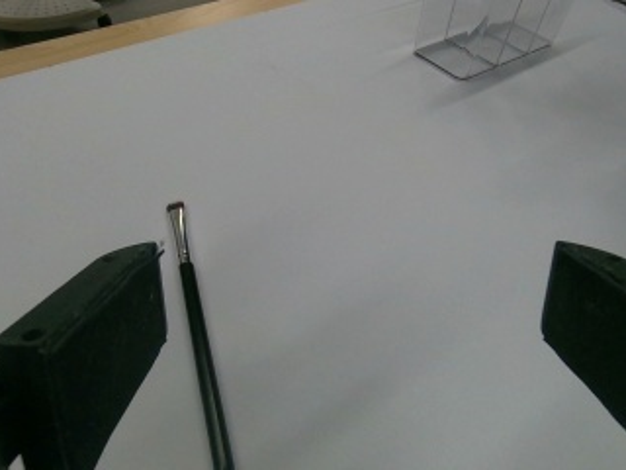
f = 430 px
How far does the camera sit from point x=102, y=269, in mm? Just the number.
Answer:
82
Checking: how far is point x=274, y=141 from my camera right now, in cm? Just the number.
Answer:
28.6
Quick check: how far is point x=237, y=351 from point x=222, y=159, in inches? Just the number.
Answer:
5.2
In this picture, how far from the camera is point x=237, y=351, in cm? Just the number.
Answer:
18.9
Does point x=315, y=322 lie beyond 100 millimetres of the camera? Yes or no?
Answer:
yes
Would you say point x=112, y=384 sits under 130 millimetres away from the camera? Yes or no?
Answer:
yes
